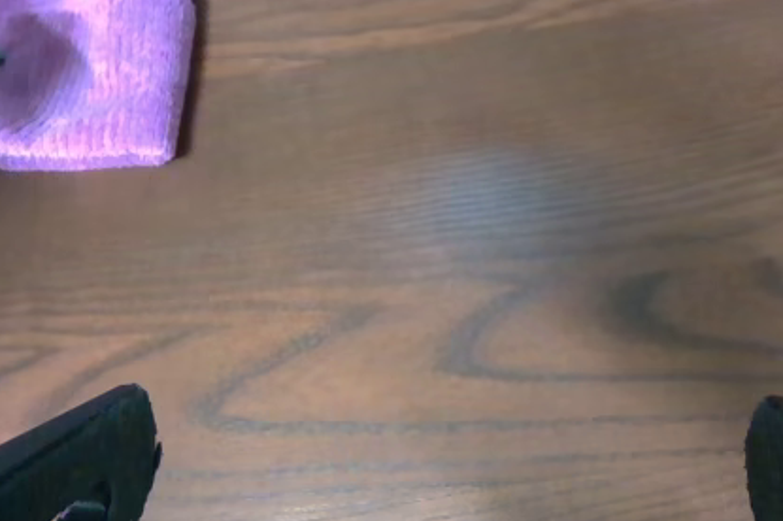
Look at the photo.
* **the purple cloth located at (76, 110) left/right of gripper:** left
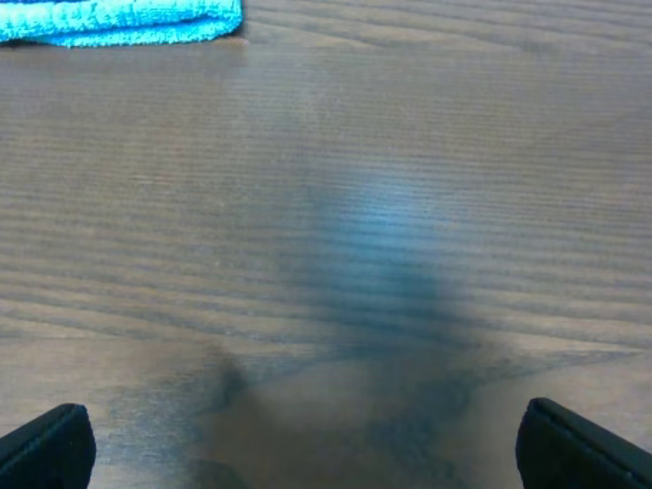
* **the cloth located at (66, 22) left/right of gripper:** left
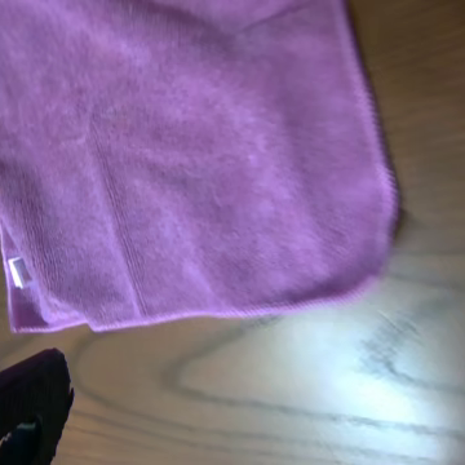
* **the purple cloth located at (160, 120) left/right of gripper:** left
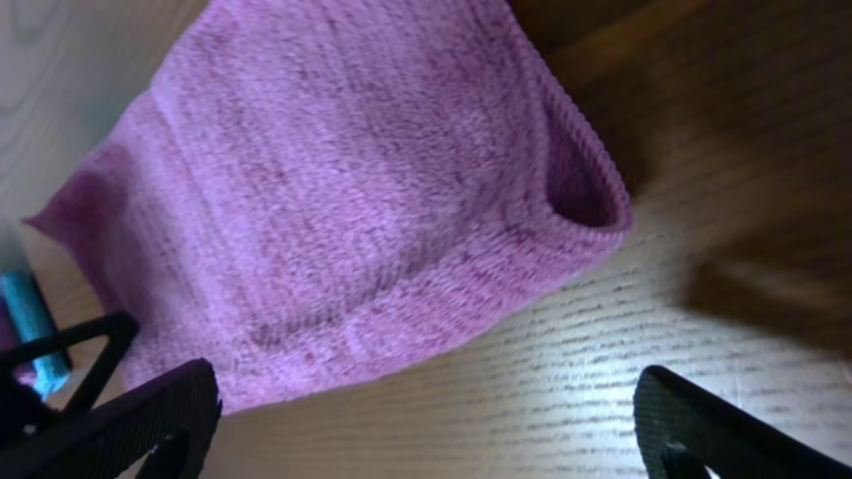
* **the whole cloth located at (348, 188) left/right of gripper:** left
